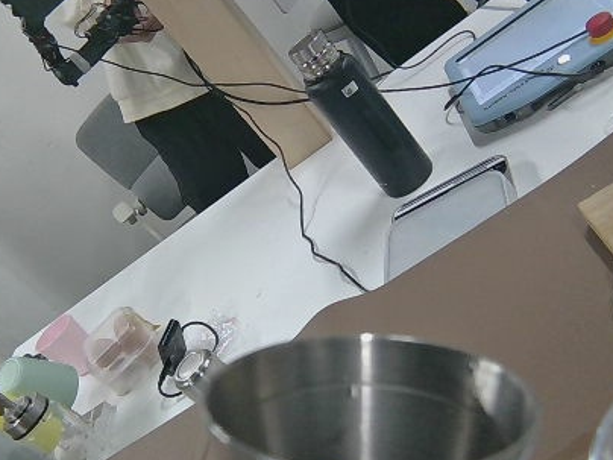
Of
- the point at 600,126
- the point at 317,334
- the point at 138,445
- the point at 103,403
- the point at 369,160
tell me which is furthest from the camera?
the point at 103,403

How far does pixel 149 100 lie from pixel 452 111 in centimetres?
83.9

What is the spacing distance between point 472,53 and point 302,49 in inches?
11.51

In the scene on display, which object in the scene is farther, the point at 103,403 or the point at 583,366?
the point at 103,403

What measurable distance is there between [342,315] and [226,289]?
46.3cm

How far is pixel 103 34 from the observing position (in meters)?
1.38

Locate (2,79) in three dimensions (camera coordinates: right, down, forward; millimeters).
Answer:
(-1023, -505, 2358)

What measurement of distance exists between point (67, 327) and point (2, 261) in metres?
1.75

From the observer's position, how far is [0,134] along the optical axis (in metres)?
2.44

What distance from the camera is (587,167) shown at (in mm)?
529

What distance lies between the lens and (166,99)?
5.193ft

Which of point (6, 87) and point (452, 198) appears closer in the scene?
point (452, 198)

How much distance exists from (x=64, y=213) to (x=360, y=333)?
225.4 cm

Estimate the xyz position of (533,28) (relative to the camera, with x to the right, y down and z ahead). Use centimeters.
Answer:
(29.1, -25.9, 91.5)

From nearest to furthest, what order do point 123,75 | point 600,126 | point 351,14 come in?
point 600,126 → point 351,14 → point 123,75

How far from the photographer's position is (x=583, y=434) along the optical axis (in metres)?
0.38

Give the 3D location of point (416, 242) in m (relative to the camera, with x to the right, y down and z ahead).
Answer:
(0.114, 0.013, 0.735)

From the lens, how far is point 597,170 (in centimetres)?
52.0

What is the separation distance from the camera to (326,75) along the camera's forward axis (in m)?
0.81

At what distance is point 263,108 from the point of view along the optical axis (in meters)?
1.13

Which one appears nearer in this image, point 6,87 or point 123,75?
point 123,75

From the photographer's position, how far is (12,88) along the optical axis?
93.52 inches

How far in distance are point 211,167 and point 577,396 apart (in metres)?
1.36
